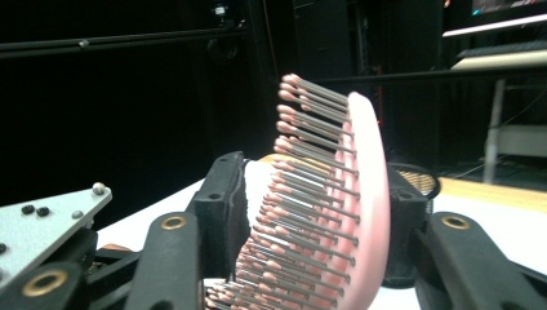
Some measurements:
pixel x=183, y=103 camera distance ... 1.31 meters
pixel x=142, y=32 camera distance ... 1.12 meters
closer one (pixel x=306, y=72, pixel x=440, y=38) ... pixel x=440, y=38
pixel x=219, y=229 z distance from camera ... 0.08 meters
pixel x=425, y=163 z distance from camera ... 1.73 meters
